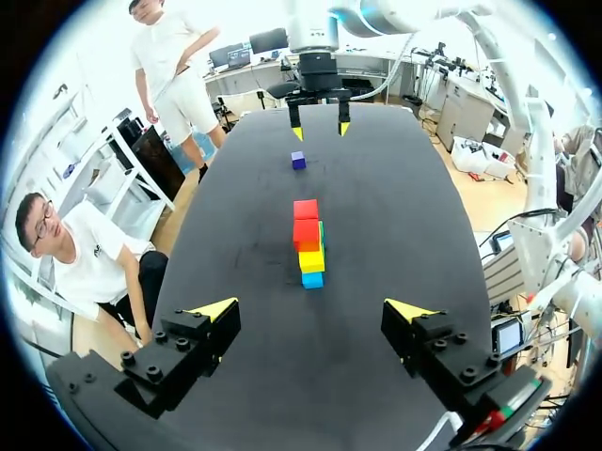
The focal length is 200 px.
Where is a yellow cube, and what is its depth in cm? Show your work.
Location: (310, 260)
Edge pixels: (299, 261), (324, 259)
Apparent span = √((324 − 299)² + (261 − 259)²) = 25 px
True span ≈ 3.3 cm
Depth = focal length × true span / apparent span = 200 × 3.3 / 25 = 26.4 cm
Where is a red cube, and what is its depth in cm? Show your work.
Location: (304, 209)
Edge pixels: (294, 210), (317, 208)
Apparent span = √((317 − 294)² + (210 − 208)²) = 23 px
True span ≈ 3.0 cm
Depth = focal length × true span / apparent span = 200 × 3.0 / 23 = 26.1 cm
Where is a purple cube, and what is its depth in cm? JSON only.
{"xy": [297, 157], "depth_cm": 45.0}
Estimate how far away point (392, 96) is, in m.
2.36
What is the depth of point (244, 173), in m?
0.48
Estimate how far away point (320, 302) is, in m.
0.30
